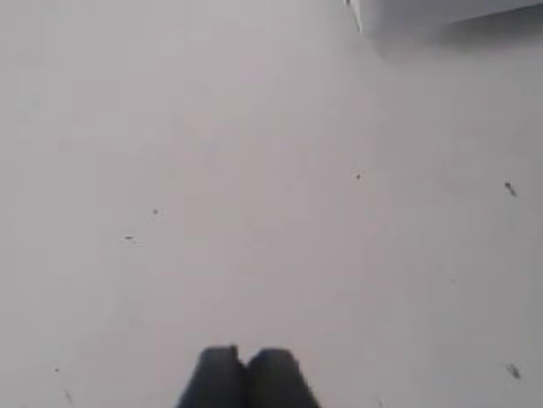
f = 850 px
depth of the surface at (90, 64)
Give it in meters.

Looks like 0.412m.

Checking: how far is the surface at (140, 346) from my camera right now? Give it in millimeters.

Maybe 280mm.

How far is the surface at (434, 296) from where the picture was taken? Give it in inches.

That's 10.9in.

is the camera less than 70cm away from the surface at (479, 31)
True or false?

True.

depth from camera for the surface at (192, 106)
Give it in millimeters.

The camera is 374mm from the surface at (192, 106).

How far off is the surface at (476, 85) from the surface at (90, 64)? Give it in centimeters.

Roughly 18.3cm in a straight line.

